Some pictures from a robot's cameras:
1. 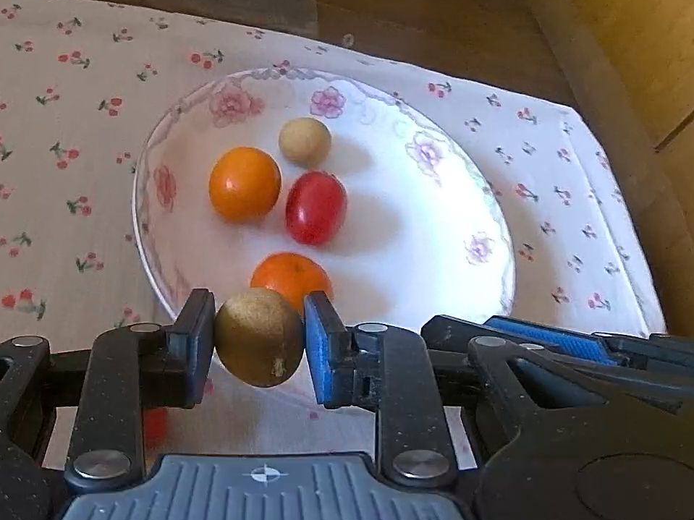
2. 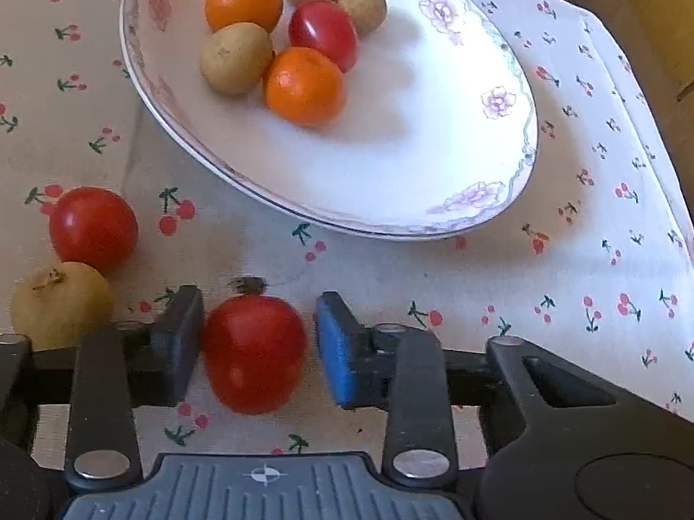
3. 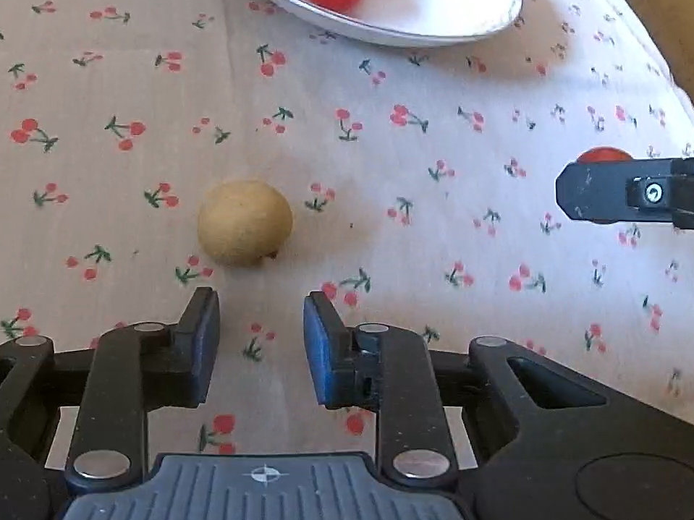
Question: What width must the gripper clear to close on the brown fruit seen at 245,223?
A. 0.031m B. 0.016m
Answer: A

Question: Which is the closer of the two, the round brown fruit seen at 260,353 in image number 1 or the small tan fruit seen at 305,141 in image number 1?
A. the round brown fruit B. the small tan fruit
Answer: A

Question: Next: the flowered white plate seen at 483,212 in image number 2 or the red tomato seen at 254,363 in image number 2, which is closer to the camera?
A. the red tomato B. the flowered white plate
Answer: A

